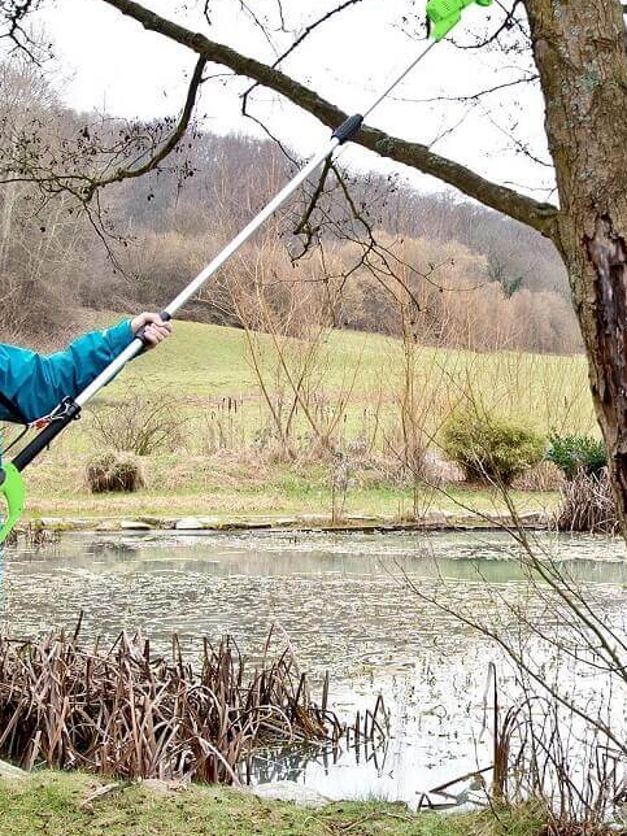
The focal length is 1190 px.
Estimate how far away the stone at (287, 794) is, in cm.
479.7
